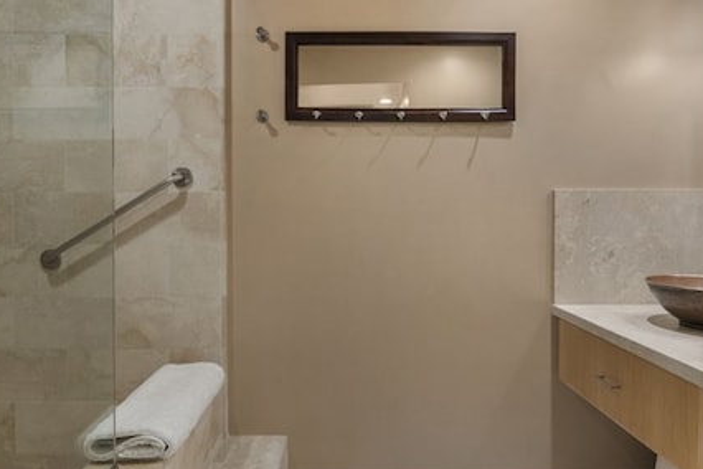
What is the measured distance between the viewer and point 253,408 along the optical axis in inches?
90.1

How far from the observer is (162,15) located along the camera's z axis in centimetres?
209

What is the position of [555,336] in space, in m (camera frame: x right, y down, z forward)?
(0.84, 0.41, 2.28)

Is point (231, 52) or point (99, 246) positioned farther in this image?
point (231, 52)

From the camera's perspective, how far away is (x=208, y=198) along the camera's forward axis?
7.05 feet

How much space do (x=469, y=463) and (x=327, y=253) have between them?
3.40 feet

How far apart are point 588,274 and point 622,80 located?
0.81 meters

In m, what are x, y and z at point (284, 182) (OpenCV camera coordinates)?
(-0.27, -0.22, 2.21)

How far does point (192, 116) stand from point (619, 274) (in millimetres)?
1835

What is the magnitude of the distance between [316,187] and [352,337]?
25.0 inches

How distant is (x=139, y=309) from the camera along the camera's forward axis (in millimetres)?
2185

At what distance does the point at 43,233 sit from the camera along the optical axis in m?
1.71

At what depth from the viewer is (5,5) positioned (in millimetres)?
1611

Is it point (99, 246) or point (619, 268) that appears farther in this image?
point (619, 268)

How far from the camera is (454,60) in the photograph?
216cm

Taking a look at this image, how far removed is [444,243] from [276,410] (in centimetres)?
97

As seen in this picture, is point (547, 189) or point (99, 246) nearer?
point (99, 246)

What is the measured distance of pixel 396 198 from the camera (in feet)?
7.31

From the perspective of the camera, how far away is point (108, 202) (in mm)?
1868

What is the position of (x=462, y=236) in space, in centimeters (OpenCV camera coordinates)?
(46, 1, 225)

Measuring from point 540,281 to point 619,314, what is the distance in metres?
0.32
